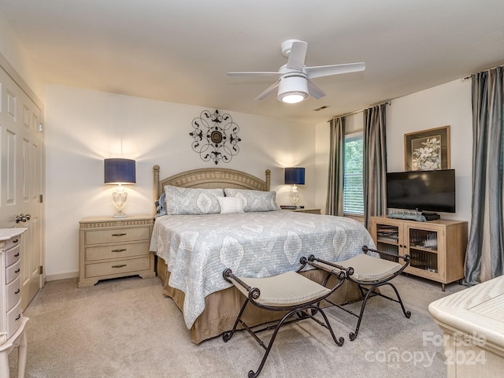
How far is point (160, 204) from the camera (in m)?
3.803
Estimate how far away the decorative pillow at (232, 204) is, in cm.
387.7
